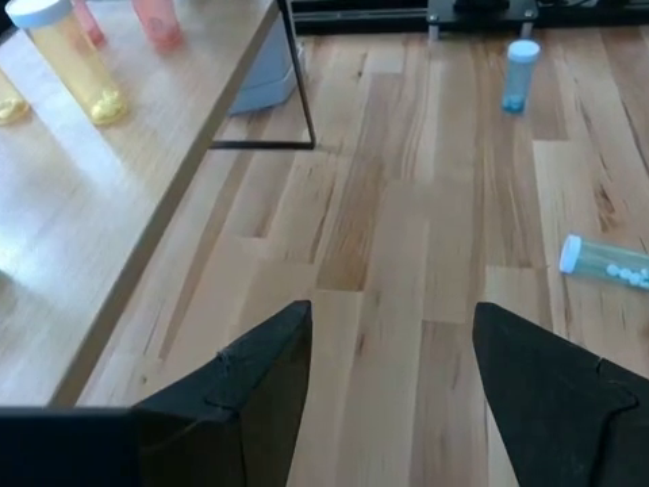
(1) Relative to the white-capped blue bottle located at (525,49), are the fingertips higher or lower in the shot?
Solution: lower
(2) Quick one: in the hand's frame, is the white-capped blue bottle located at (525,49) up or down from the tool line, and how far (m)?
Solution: up by 0.089 m
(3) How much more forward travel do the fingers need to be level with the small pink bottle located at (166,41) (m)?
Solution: 0.216 m
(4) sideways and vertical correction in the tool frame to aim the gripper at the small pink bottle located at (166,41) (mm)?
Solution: left by 138 mm, then up by 85 mm
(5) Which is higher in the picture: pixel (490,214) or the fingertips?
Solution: pixel (490,214)
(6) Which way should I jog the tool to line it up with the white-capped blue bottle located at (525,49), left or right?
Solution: right
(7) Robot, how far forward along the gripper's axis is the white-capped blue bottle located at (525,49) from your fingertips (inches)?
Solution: 13.0 in
